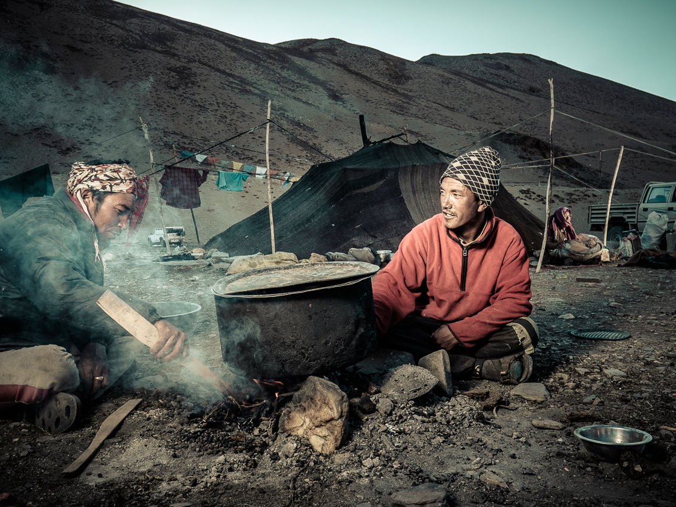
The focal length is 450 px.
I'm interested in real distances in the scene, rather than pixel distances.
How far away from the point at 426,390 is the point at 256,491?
1116mm

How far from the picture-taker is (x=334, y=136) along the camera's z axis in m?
29.0

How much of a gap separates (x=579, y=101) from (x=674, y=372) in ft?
217

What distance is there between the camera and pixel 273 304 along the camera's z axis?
7.16ft

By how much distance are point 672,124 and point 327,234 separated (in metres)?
62.6

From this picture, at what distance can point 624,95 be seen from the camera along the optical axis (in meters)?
65.8

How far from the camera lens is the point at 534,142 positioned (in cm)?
3457

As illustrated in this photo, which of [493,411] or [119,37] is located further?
[119,37]

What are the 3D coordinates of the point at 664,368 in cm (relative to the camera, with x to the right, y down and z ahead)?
(217, 77, 310)

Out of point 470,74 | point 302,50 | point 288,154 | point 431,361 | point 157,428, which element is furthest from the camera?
point 470,74

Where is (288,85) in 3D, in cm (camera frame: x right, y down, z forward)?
(-410, -1375, 3655)

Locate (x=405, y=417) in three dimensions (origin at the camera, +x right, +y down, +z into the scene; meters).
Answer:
(0.35, 0.86, 2.38)

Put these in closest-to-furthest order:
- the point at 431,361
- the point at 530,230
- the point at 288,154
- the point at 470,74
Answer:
the point at 431,361, the point at 530,230, the point at 288,154, the point at 470,74

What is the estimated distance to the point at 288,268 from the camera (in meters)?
3.01

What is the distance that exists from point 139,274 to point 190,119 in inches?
817

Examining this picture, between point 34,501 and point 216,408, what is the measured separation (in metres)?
0.86

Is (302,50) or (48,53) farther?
(302,50)

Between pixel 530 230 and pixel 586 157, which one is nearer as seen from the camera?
pixel 530 230

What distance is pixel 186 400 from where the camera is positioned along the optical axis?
2.60 meters

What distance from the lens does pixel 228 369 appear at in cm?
258

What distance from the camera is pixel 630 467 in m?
1.92

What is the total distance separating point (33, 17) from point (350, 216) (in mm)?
36917

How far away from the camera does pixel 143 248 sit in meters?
10.4
